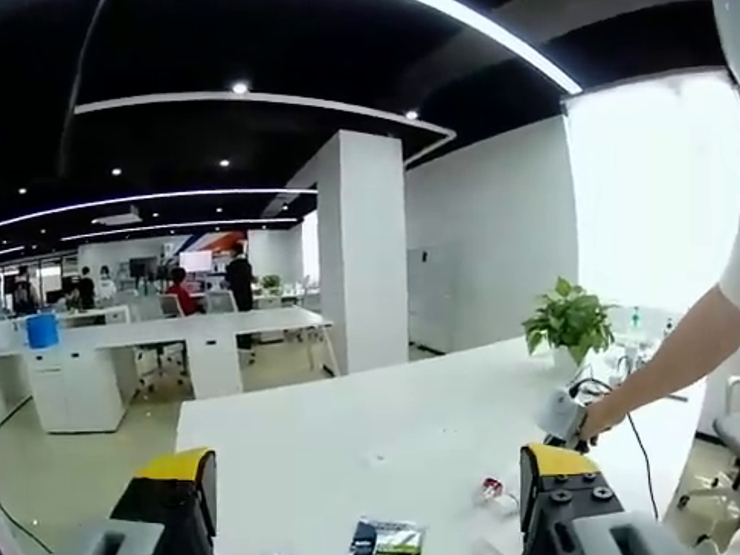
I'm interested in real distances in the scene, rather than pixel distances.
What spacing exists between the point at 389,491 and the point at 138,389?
3350 mm

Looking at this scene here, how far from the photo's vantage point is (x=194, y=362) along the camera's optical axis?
2.06m

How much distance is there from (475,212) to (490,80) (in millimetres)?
1439

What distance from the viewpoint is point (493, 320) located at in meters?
3.11

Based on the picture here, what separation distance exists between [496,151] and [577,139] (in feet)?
3.04

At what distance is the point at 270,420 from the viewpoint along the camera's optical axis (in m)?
0.86

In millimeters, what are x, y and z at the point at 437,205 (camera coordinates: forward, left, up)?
(3806, -814, 888)

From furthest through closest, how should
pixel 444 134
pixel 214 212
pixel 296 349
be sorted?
pixel 214 212 > pixel 296 349 > pixel 444 134

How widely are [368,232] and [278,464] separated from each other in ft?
8.45

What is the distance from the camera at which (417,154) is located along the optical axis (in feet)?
12.65

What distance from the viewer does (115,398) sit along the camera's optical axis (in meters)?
1.93

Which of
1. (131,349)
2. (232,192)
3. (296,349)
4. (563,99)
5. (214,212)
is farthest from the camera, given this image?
(214,212)

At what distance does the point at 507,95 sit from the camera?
2.47m

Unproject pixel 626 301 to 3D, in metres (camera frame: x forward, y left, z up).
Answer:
(1.910, -1.984, -0.131)

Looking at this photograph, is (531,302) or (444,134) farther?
(444,134)

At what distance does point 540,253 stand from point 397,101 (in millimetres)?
1933

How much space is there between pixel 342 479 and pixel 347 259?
2.45m

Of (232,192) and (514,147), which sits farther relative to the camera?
(232,192)

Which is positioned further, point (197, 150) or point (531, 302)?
point (197, 150)

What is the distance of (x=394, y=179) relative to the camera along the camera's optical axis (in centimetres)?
317.3

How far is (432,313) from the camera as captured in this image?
3.91 meters

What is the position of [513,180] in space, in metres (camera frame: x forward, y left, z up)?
(2.821, -1.386, 0.961)

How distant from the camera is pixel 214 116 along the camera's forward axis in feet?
8.93
